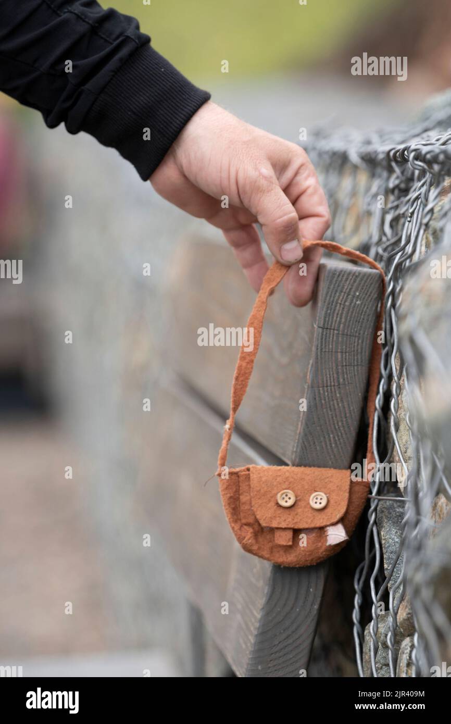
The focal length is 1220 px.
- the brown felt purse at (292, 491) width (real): 11 centimeters
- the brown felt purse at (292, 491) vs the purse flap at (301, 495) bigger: The brown felt purse
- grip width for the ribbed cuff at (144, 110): 8 centimeters
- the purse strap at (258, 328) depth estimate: 94 centimeters
